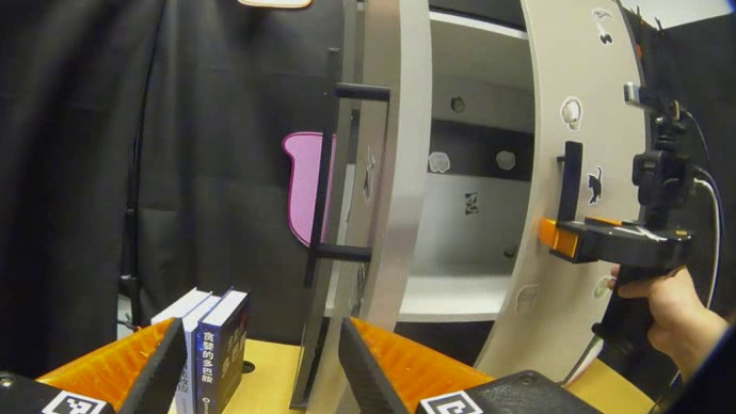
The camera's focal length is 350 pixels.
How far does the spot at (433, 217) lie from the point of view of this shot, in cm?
69.6 centimetres.

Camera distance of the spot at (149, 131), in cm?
55.7 centimetres.

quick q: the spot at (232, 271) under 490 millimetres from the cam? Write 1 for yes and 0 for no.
0

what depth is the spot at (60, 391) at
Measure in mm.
52 millimetres.

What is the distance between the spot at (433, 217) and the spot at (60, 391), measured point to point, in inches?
26.7 inches.

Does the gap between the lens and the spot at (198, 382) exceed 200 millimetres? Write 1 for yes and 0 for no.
1

